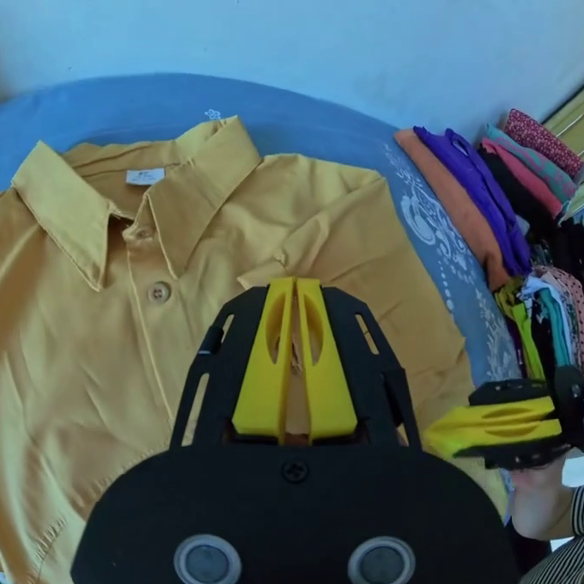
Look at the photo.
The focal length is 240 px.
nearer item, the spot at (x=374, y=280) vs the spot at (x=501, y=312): the spot at (x=374, y=280)
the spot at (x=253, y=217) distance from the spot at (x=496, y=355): 56.3 cm
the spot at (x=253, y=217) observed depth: 26.1 cm
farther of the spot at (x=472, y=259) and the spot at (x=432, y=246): the spot at (x=472, y=259)
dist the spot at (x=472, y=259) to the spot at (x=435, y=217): 14.7 cm
